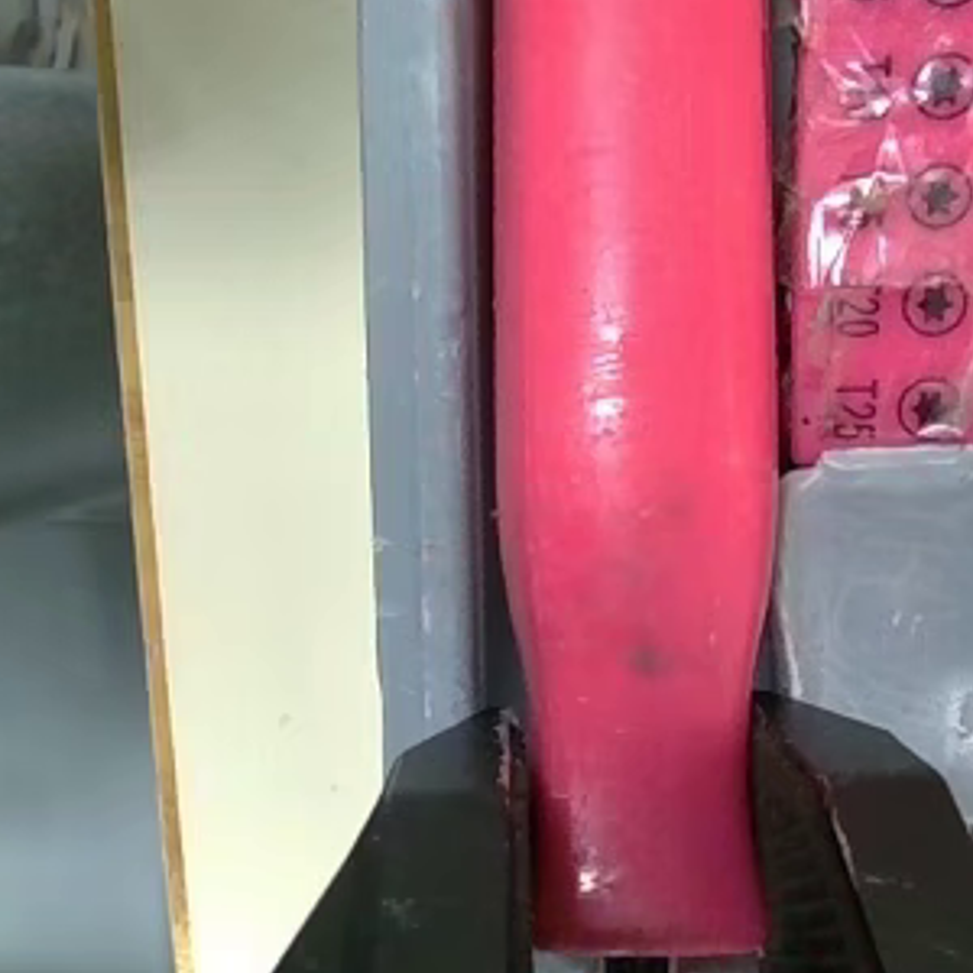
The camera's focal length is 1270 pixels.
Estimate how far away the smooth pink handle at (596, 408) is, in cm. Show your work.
Actual size ≈ 2.1 cm
Opposite edges: (494, 408), (776, 408)
Size in pixels = 776 − 494 = 282 px
Distance = focal length × actual size / size in pixels = 1270 × 2.1 / 282 = 9.5 cm
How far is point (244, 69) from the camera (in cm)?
11.9
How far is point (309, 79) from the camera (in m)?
0.117
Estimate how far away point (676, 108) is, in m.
0.089
